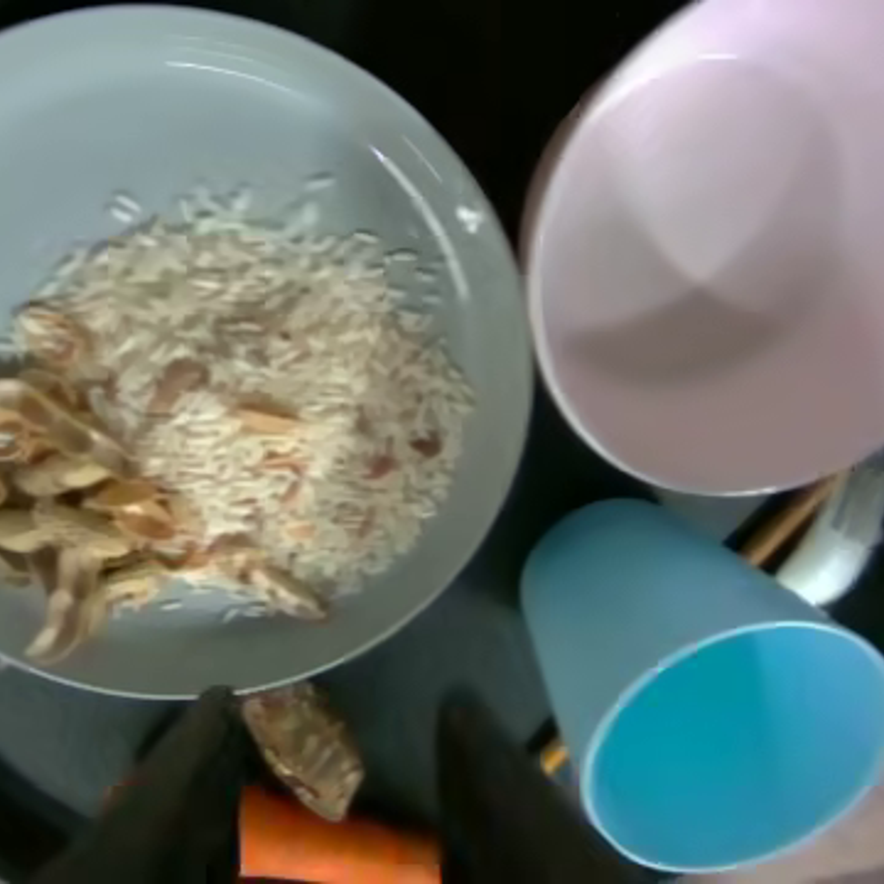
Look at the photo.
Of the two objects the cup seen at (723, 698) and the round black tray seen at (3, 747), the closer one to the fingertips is the cup.
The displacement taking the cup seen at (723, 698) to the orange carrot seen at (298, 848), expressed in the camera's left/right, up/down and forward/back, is 0.126 metres to the left, 0.064 metres down and 0.040 metres forward.
